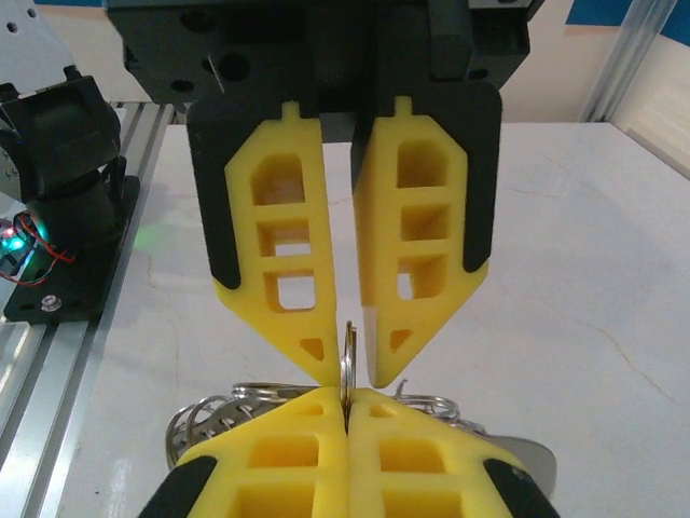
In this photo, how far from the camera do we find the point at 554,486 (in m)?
0.267

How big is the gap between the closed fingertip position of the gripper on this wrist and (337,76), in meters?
0.081

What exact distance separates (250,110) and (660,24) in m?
0.821

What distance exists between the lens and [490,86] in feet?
0.286

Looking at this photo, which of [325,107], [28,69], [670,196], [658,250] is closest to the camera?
[325,107]

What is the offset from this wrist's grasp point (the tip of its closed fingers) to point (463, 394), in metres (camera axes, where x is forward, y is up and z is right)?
(0.216, -0.066, 0.087)

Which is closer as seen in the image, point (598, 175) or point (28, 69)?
point (28, 69)

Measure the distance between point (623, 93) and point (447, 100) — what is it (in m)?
0.811

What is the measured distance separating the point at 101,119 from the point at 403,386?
0.304 metres

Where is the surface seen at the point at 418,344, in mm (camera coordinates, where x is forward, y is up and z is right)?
(98, -20, 18)

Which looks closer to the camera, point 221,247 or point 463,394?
point 221,247

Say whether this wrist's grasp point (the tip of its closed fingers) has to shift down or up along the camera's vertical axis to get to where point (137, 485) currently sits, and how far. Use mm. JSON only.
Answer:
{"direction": "down", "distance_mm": 100}

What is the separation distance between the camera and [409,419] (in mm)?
76

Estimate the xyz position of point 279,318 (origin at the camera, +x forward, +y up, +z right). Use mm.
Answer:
(92, -13, -14)

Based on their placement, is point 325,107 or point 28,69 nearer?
point 325,107

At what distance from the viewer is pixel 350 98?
0.118 meters

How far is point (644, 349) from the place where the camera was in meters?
0.354

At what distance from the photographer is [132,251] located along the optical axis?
39.2cm

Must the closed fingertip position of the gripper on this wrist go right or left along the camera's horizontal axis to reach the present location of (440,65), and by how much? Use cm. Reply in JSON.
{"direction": "right", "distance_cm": 1.8}

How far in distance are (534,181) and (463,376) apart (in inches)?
12.84

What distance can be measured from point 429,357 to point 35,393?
0.927 ft

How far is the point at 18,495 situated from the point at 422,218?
0.288m

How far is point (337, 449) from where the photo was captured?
0.067 m

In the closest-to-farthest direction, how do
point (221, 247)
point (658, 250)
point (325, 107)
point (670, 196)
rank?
1. point (221, 247)
2. point (325, 107)
3. point (658, 250)
4. point (670, 196)

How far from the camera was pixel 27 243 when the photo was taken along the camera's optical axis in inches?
14.31

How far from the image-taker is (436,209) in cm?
9.4

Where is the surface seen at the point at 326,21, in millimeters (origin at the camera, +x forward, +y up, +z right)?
(86, 49, -3)
